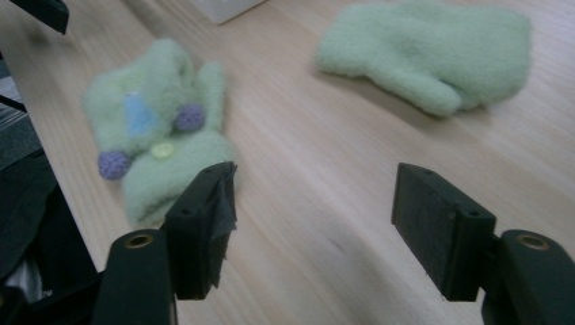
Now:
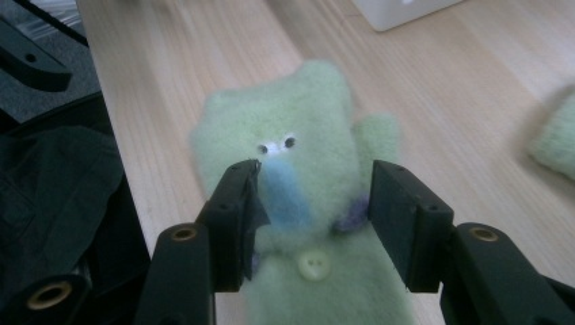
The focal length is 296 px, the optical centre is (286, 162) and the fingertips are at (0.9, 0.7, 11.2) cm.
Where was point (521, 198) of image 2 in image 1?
[314, 94]
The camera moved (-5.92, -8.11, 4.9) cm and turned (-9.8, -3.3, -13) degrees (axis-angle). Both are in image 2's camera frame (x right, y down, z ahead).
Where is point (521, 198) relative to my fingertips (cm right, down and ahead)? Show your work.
Same point in image 1: (314, 94)
Lens distortion: small
With the camera's turn undone = (314, 94) rotated by (9.8, 3.3, 13) degrees = (355, 48)
Shift in x = 355 - 521 = -166 px
Pixels from centre = 355 - 286 = 69 px
Depth = (focal length * move right - pixels from centre * move ahead) / shift = (296 * (-5.92) - 69 * 4.9) / (-166) = (-1752.32 - 338.1) / (-166) = -2090.42 / (-166) = 12.6 cm
Right of the camera = (x - centre x) * depth / focal length = (521 - 286) * 12.6 / 296 = 10.0 cm
Down from the camera = (y - centre y) * depth / focal length = (198 - 162) * 12.6 / 296 = 1.5 cm
From the fingertips = (right, down, depth) - fingertips = (10.0, 1.5, 12.6) - (0.9, 0.7, 11.2) = (9.1, 0.8, 1.4) cm
Between the fingers? no
